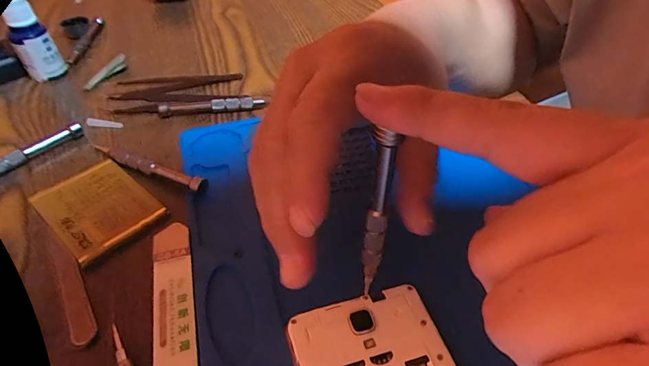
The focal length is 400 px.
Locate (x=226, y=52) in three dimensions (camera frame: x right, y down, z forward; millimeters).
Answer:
(-98, -131, 400)

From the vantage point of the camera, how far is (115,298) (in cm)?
20.6

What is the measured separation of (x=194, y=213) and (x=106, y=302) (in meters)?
0.07

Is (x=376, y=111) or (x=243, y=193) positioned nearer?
(x=376, y=111)

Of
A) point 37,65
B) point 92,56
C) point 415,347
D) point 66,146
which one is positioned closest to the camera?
point 415,347

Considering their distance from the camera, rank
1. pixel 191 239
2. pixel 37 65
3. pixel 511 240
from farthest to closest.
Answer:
pixel 37 65 > pixel 191 239 > pixel 511 240

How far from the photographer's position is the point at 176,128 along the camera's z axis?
12.45 inches

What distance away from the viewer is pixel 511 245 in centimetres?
11.1

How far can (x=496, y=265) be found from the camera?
11.4 centimetres

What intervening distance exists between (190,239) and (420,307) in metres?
0.14

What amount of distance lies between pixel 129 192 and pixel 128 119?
0.309 ft

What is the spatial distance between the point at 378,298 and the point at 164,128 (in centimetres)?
22.0

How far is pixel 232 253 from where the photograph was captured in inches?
8.99

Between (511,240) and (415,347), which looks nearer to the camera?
(511,240)

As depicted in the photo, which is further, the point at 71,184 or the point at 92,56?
the point at 92,56

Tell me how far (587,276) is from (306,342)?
0.13 metres

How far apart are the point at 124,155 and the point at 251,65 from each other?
0.16 m

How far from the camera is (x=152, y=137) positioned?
1.016 ft

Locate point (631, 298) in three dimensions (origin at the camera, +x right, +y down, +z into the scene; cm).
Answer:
(6.0, 2.2, 7.8)

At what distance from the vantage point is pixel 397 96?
12.7 centimetres

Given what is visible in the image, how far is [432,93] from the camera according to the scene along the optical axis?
0.413ft

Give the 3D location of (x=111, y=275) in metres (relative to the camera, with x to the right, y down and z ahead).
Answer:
(-0.115, 0.050, 0.216)

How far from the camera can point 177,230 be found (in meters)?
0.24
